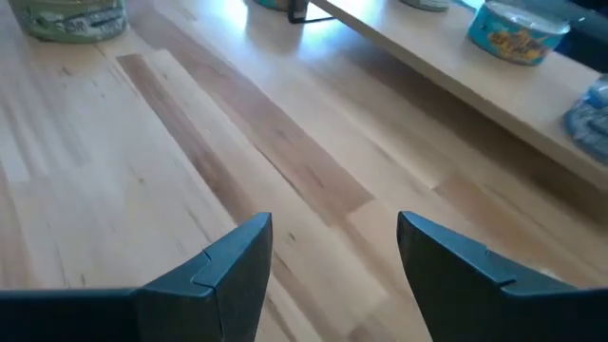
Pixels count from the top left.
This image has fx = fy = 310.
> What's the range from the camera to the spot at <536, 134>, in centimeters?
22.6 centimeters
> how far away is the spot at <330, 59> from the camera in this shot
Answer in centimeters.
33.1 centimeters
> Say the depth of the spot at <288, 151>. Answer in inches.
8.8 inches
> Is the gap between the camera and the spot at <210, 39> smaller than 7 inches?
no
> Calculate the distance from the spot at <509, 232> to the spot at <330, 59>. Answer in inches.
9.2 inches
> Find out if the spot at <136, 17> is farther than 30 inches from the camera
no
